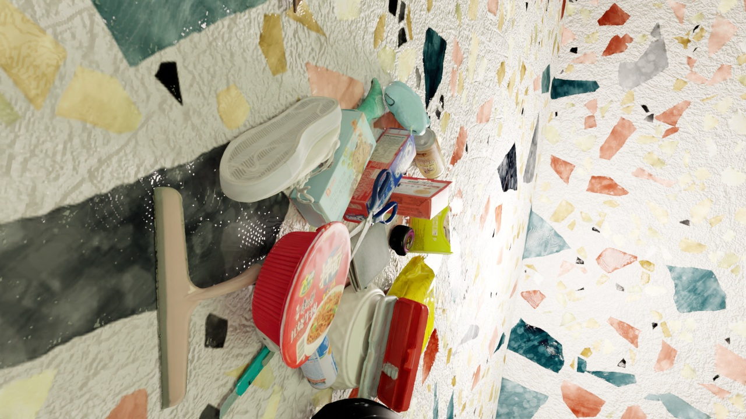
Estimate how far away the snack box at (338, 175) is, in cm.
79.2
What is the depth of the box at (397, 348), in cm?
96.3
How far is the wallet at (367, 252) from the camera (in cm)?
95.5
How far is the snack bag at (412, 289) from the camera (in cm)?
115.7
